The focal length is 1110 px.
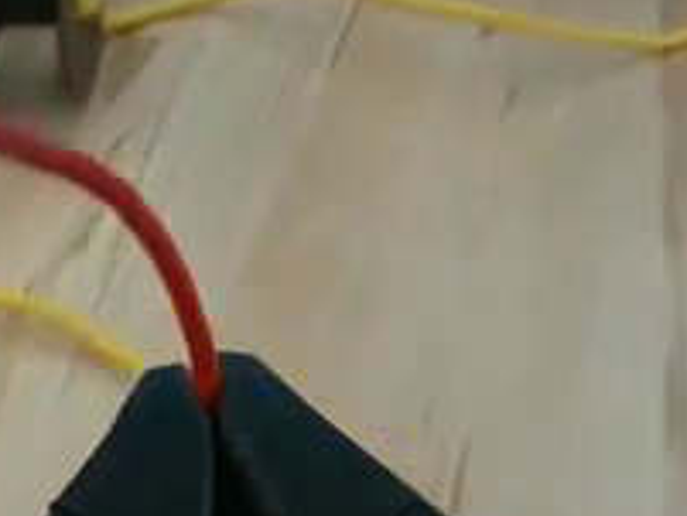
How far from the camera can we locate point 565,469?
21.5cm

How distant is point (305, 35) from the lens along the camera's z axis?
336 mm

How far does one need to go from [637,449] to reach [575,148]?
0.326ft

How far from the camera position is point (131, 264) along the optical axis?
0.250 m

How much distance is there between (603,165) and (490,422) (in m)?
0.095

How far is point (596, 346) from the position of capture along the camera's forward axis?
0.791ft

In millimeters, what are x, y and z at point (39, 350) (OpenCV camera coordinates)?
(-63, 19, 225)

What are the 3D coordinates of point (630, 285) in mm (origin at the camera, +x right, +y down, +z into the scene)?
(59, 6, 256)

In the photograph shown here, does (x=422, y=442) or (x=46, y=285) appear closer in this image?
(x=422, y=442)

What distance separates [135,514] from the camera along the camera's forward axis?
0.236 feet

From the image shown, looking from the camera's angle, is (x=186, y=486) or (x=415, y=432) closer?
(x=186, y=486)

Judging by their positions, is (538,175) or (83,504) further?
(538,175)

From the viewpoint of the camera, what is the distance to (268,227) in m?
0.263

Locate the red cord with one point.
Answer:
[22, 152]

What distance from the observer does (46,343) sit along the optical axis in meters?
0.227

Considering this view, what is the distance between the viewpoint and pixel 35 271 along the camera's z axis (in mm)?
245

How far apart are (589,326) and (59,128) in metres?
0.142

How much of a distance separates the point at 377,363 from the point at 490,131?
3.66 inches
